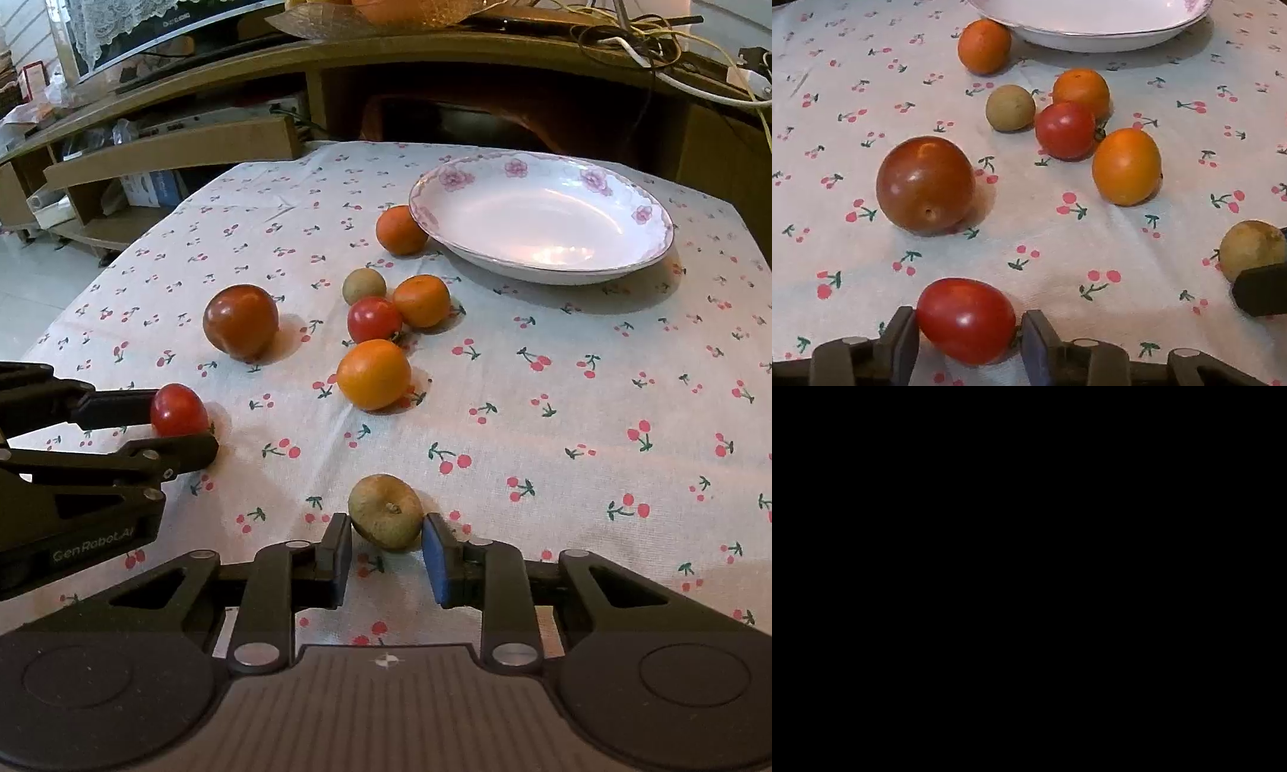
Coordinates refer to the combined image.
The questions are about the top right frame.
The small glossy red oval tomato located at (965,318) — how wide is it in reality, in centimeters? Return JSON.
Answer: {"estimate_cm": 4}
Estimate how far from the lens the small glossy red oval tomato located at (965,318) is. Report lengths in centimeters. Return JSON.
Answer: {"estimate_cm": 15}
